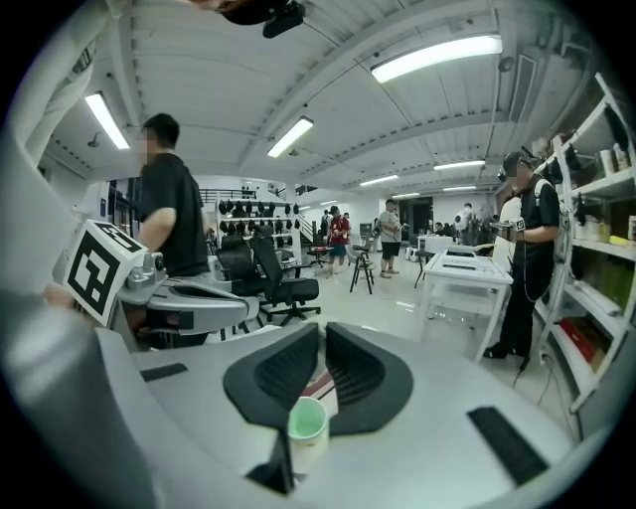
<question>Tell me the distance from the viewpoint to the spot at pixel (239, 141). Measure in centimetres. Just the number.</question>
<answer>225.5</answer>
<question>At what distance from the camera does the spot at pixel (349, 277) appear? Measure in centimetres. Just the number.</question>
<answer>318.5</answer>
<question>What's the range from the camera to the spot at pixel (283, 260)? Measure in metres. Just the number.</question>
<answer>3.367</answer>
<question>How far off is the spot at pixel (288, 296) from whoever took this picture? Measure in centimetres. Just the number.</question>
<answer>134.2</answer>
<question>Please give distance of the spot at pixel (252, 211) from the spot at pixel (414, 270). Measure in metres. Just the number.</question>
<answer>4.156</answer>
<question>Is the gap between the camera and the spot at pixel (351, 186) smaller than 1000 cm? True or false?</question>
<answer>true</answer>
